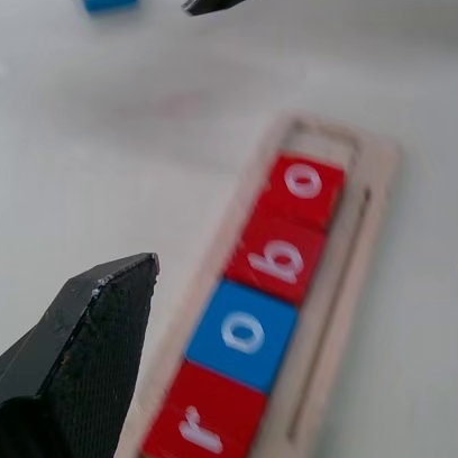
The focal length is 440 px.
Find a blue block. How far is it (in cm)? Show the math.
Location: (244, 332)
Edges: (226, 375), (262, 294)
Apparent size = √((262 − 226)² + (375 − 294)²) = 89 px
Actual size ≈ 3.1 cm
Depth = focal length × actual size / apparent size = 440 × 3.1 / 89 = 15.3 cm
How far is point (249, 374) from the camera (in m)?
0.145
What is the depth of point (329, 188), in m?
0.183
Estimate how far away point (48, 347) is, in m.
0.062
